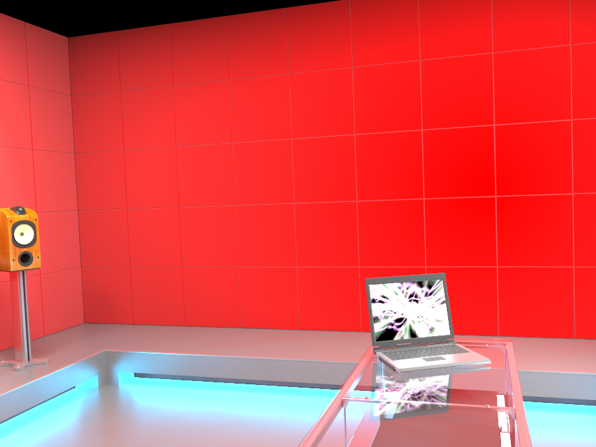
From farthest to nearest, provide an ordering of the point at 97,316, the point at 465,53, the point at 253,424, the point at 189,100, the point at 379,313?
the point at 97,316
the point at 189,100
the point at 465,53
the point at 253,424
the point at 379,313

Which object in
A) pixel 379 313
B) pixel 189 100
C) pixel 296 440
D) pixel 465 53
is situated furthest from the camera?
pixel 189 100

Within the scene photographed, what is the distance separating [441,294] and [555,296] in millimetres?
2108

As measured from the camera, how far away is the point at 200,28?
473 cm

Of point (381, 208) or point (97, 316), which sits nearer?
point (381, 208)

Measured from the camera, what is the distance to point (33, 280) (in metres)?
4.66

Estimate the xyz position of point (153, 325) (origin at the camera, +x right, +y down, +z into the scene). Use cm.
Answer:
(-123, 87, 499)

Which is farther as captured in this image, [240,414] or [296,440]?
[240,414]

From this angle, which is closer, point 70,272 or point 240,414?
point 240,414

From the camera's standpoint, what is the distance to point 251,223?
4684 millimetres

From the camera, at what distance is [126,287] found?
507 centimetres

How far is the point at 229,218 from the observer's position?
4.74 meters

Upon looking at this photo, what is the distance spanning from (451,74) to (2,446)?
3658 millimetres

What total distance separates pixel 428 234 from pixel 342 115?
110cm

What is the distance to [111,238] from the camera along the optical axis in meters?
5.09

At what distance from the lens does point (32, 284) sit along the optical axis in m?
4.64

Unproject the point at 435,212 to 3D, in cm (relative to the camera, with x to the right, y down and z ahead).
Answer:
(100, -8, 424)

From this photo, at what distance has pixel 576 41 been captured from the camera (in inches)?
154

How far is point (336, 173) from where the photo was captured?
4451 mm

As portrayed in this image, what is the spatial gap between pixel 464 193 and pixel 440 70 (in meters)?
0.89

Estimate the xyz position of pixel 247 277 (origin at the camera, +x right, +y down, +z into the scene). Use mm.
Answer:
(-404, 436, 4721)

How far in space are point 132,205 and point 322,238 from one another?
1689 mm

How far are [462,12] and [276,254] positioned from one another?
2241mm
